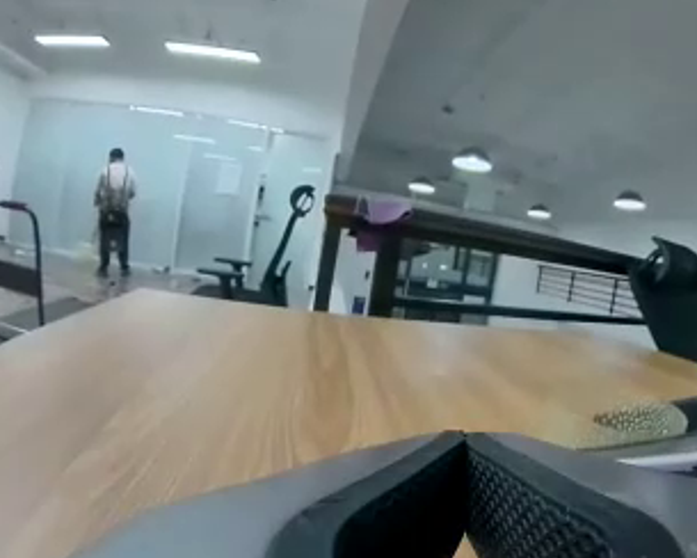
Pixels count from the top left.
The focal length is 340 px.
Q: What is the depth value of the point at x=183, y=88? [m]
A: Around 4.73 m
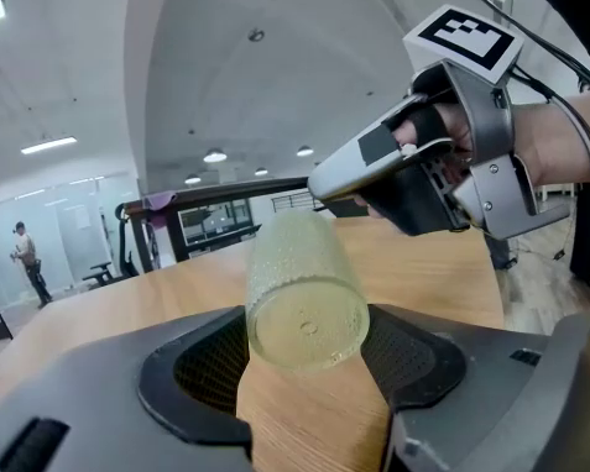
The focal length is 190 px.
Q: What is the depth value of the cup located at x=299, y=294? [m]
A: Around 0.07 m
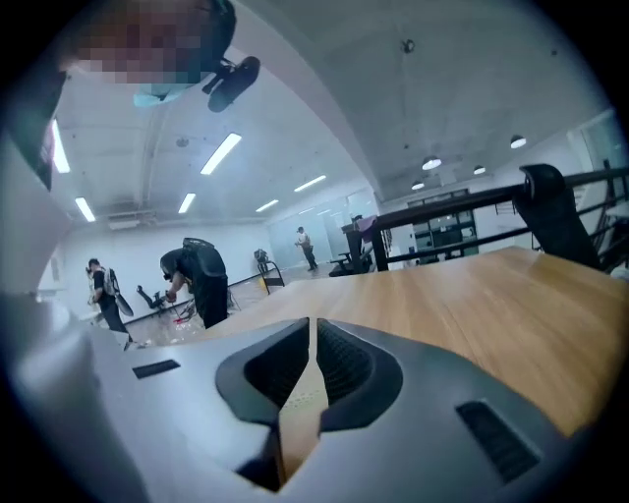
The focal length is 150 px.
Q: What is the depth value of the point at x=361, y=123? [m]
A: Around 2.50 m
